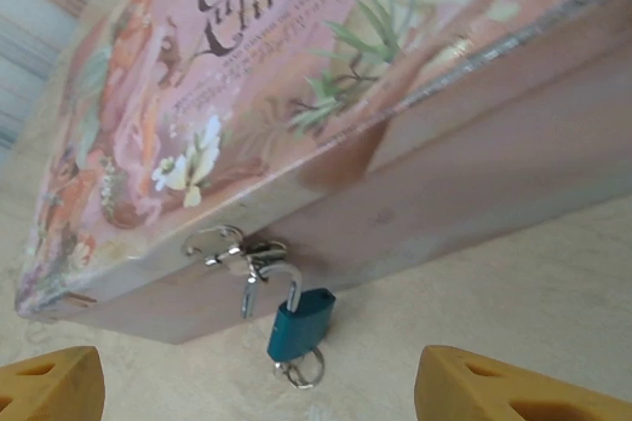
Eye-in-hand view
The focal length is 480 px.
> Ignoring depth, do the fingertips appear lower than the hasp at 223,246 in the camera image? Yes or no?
Yes.
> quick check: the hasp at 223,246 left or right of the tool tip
For the hasp at 223,246, it's left.
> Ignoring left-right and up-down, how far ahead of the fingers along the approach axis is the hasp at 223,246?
Roughly 5.7 cm.
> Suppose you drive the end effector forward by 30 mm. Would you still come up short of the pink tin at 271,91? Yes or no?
yes
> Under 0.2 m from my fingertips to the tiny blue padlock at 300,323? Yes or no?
yes
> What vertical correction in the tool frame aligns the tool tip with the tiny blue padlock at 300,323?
It's 4.9 cm down.
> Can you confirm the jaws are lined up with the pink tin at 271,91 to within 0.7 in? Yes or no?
no
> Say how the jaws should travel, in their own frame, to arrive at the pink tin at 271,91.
You'd move 0.3 cm right, 3.8 cm up and 6.8 cm forward.
